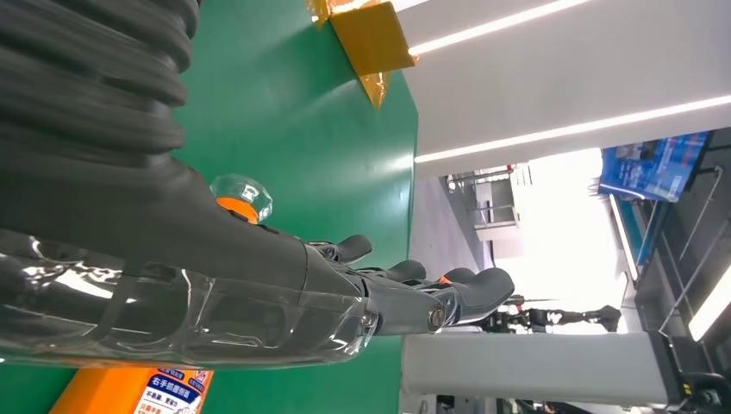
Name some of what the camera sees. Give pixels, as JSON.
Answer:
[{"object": "bottle", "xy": [237, 196]}]

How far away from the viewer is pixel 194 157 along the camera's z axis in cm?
34.7
